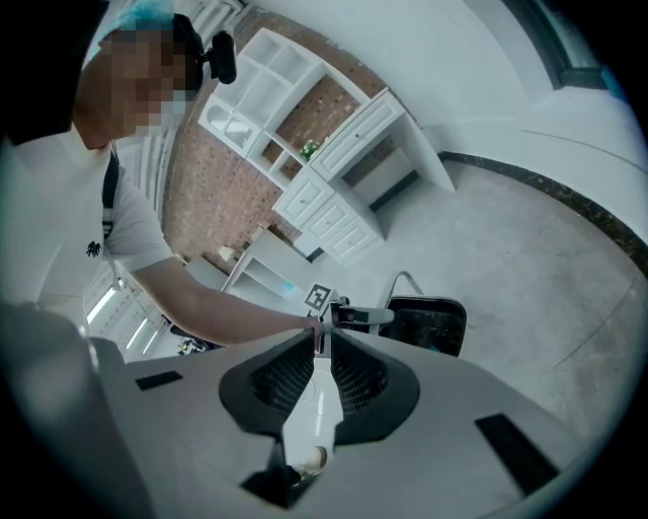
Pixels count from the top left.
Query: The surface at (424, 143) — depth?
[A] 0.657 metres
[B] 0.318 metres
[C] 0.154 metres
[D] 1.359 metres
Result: A
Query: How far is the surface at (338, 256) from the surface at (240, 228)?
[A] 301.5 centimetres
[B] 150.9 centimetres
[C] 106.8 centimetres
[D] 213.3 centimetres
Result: B
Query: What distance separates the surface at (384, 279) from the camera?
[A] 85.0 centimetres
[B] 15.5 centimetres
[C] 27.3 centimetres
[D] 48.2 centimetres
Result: A
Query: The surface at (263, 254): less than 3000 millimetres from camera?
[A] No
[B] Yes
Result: B
